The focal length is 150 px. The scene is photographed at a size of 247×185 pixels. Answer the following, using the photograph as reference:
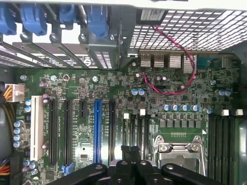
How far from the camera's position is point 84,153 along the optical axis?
21.5 cm

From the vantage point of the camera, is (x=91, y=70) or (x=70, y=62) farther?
(x=91, y=70)

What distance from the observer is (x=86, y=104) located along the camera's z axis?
0.21 m

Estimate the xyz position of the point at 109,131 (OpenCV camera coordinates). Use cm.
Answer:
(-2.0, 5.2, 21.6)

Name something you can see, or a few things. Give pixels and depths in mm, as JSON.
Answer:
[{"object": "motherboard", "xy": [115, 89], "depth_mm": 217}, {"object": "processor socket", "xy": [180, 152], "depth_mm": 212}]

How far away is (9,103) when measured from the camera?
20.0 centimetres

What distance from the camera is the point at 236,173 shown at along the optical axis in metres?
0.22

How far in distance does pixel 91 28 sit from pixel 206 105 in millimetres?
197

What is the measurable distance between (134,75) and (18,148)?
0.19 meters

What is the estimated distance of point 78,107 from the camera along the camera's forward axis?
21.6 cm

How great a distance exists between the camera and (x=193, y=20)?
109mm

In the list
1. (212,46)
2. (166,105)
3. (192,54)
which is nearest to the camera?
(212,46)

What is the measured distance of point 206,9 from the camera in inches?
2.76

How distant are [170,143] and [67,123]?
148 millimetres

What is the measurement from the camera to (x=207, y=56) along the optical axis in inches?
7.83

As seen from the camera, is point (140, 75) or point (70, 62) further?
point (140, 75)

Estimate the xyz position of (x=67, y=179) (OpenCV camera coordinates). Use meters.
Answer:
(-0.030, 0.045, 0.080)

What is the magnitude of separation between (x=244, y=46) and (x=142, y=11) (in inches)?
5.52
